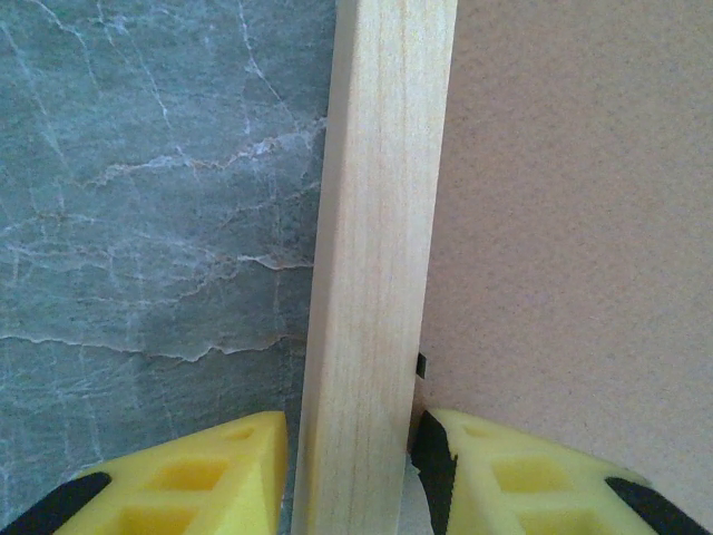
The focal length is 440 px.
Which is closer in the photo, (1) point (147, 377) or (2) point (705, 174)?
(1) point (147, 377)

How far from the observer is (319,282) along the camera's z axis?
96mm

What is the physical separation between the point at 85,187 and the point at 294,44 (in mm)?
54

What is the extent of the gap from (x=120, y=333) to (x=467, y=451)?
0.075 metres

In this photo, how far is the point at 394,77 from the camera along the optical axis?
8.8cm

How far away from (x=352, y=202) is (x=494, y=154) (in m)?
0.048

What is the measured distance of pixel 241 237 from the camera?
99 mm

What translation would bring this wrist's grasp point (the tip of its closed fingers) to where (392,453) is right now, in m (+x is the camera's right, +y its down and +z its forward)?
(0.008, 0.006, 0.004)

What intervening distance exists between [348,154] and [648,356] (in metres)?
0.112

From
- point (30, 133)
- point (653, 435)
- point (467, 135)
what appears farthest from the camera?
point (653, 435)

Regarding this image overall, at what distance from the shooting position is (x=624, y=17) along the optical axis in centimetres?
11.5

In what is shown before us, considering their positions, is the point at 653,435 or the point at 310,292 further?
the point at 653,435

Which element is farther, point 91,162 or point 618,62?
point 618,62

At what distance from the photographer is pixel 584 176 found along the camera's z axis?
120 mm

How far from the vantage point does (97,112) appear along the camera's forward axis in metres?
0.090

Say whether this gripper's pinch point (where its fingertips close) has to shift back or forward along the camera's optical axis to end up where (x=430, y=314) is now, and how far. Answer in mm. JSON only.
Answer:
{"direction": "forward", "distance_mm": 20}

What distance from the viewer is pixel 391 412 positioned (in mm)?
96

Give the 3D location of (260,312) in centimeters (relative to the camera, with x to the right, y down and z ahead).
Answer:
(-2.1, 1.0, 10.1)

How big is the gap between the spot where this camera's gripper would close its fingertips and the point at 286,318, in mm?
30

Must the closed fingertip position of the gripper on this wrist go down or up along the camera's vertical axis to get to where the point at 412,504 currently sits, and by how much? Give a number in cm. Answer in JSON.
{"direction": "down", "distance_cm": 2.8}

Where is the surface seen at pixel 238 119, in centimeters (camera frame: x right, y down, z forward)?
(-2.5, -3.3, 9.6)

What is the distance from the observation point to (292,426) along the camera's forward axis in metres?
0.106

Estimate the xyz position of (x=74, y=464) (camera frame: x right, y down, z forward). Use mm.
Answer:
(-62, 44, 97)

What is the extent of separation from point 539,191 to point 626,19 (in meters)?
0.051

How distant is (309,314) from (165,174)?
0.044 metres

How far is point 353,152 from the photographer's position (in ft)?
0.285

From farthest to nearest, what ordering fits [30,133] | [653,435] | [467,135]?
[653,435]
[467,135]
[30,133]
